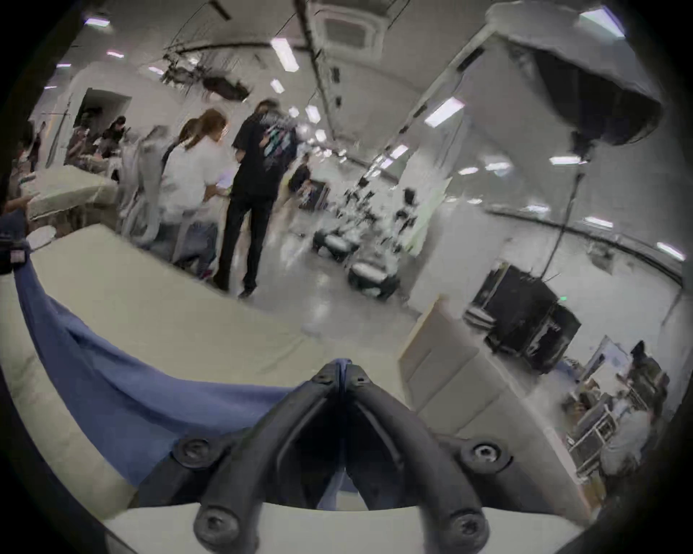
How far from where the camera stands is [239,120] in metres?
4.602

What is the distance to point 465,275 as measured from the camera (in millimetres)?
2703

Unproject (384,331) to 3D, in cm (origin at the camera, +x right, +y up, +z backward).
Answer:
(41.9, -60.3, -220.1)

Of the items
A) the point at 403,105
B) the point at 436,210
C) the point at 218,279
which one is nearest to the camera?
the point at 218,279

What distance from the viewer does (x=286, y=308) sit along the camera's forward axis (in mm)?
1839

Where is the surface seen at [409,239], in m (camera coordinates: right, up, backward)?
(0.975, 0.587, -3.083)

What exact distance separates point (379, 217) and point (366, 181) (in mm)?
1193

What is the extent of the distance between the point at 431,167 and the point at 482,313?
4057mm

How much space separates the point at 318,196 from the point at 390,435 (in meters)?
7.577

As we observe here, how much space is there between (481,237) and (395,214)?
130.6 cm

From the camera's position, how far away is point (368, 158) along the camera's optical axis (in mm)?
6450

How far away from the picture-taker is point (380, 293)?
283.3 cm

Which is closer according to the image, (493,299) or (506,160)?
(493,299)

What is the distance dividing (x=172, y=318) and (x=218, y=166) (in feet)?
3.259

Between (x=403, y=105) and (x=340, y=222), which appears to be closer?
(x=340, y=222)

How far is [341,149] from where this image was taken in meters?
6.391

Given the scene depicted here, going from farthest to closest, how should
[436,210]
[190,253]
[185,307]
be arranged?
1. [436,210]
2. [190,253]
3. [185,307]

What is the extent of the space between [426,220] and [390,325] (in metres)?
1.920

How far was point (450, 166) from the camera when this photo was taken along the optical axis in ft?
15.633

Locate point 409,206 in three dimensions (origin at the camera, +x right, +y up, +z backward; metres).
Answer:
(0.863, 0.972, -2.622)

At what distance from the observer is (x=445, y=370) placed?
590 millimetres

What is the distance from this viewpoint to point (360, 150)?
6.384 meters
